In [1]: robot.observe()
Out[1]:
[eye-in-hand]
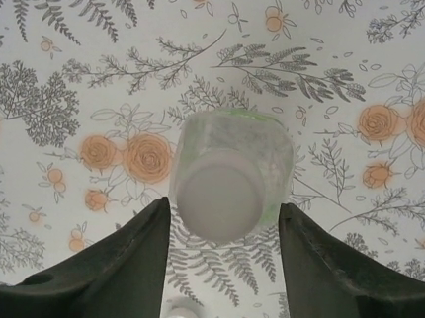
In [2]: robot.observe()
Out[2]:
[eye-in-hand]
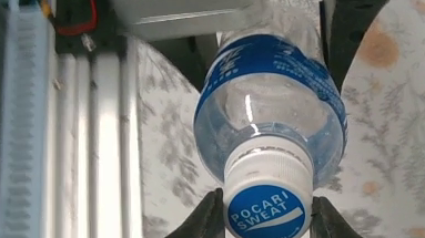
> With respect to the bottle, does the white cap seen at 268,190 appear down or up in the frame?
down
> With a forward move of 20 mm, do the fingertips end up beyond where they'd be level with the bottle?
nope
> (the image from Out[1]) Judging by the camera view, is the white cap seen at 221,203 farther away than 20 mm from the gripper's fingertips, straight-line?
nope
